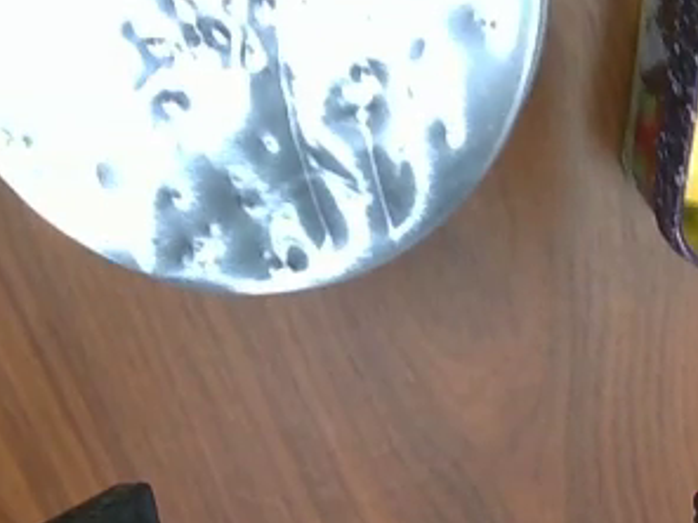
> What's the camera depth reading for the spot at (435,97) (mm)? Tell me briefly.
Approximately 134 mm.
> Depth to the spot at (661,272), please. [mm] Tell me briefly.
244 mm.
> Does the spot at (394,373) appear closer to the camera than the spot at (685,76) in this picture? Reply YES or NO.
NO
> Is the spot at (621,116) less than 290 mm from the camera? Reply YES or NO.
YES
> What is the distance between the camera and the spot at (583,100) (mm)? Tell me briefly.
Looks like 232 mm.
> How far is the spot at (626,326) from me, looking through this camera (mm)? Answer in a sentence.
The spot at (626,326) sits about 250 mm away.
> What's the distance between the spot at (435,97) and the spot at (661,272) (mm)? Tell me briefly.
About 133 mm, straight-line.
